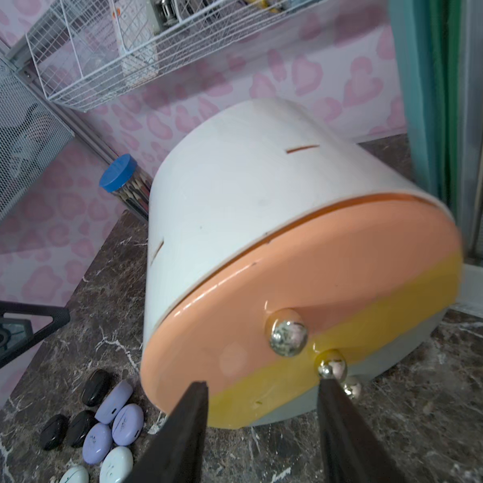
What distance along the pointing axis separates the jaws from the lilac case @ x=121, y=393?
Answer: 21.8 centimetres ahead.
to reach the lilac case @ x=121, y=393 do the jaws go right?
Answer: No
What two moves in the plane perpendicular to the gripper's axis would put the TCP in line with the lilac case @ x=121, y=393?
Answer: Move 21.9 centimetres left and 30.2 centimetres down.
